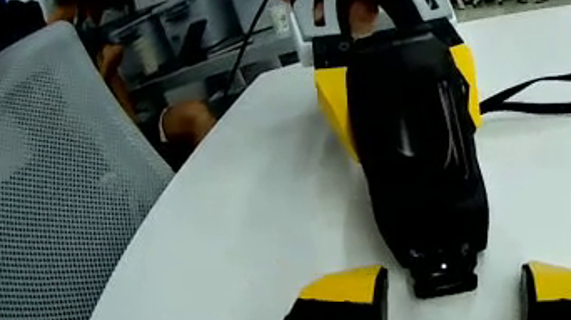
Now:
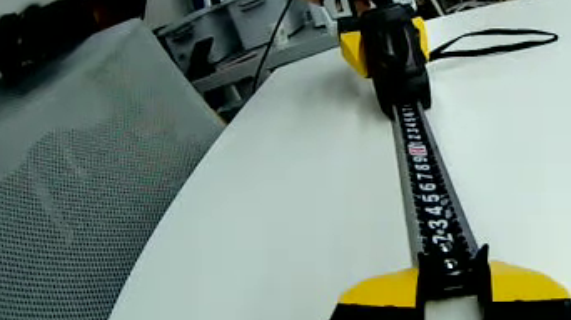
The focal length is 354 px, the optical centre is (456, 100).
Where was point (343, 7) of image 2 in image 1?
[325, 17]
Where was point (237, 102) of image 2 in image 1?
[237, 90]
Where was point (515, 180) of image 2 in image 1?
out of view
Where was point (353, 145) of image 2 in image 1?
out of view
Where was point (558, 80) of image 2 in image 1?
out of view
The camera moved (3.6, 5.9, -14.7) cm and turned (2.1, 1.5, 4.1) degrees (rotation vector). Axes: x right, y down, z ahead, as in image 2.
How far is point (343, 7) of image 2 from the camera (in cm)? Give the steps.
Same point in image 1: (325, 17)
Lens distortion: too large to triangulate
Estimated depth ≈ 33.9 cm
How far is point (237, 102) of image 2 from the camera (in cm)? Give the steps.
Same point in image 1: (237, 90)
Lens distortion: too large to triangulate
Estimated depth ≈ 163.1 cm
